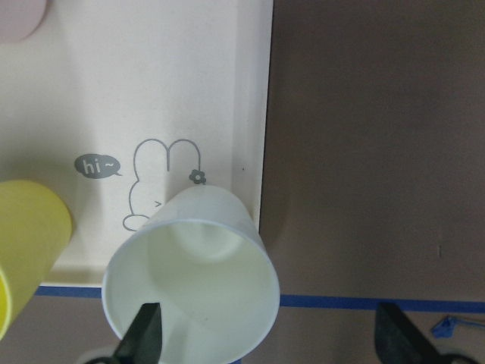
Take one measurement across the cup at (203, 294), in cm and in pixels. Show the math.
Physical size: about 7.5 cm
Edge pixels: (141, 228), (254, 347)
Size in the image = sqrt((254 - 141)^2 + (347 - 228)^2) = 164 px
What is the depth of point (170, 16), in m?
0.20
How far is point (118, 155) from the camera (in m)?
0.22
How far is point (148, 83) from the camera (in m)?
0.21
